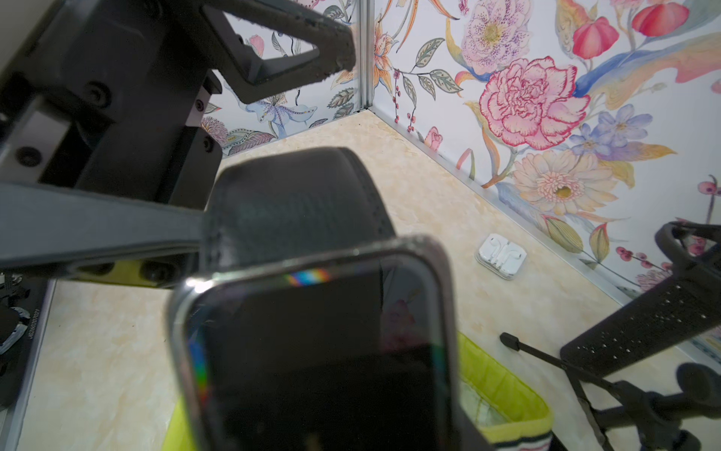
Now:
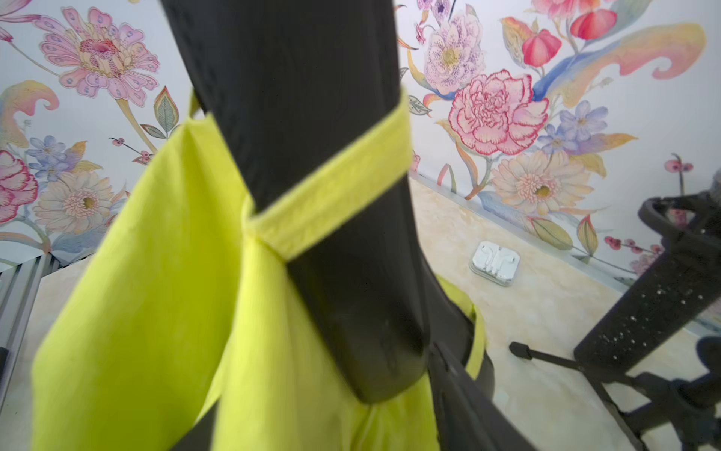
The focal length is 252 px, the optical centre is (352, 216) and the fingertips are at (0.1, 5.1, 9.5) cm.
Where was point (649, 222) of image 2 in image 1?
[663, 247]
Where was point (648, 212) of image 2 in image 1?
[665, 236]
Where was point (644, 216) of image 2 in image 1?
[660, 240]
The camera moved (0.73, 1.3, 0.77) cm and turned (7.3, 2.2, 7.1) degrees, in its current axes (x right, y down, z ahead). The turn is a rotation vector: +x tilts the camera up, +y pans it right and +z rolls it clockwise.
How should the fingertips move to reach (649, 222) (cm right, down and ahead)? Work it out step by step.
In image 1: (663, 247)
Lens distortion: small, but non-square pixels can throw off triangulation
Estimated depth ≈ 20.1 cm
Right of the camera = (x - centre x) × depth / focal length = (649 - 352) × 20.1 / 252 = 23.7 cm
Down from the camera = (y - centre y) × depth / focal length = (222 - 216) × 20.1 / 252 = 0.5 cm
Offset = (right, down, depth) - fingertips = (23.7, 0.5, 20.1) - (0.1, 5.1, 9.5) = (23.6, -4.6, 10.6) cm
Is that point where the fingertips would close? no
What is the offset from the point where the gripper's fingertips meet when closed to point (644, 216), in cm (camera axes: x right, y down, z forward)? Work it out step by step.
In image 1: (660, 240)
Lens distortion: small, but non-square pixels can throw off triangulation
Estimated depth ≈ 20.5 cm
Right of the camera = (x - centre x) × depth / focal length = (644 - 352) × 20.5 / 252 = 23.8 cm
Down from the camera = (y - centre y) × depth / focal length = (216 - 216) × 20.5 / 252 = 0.0 cm
Offset = (right, down, depth) - fingertips = (23.8, 0.0, 20.5) - (0.1, 5.1, 9.5) = (23.7, -5.1, 11.0) cm
Is that point where the fingertips would close? no
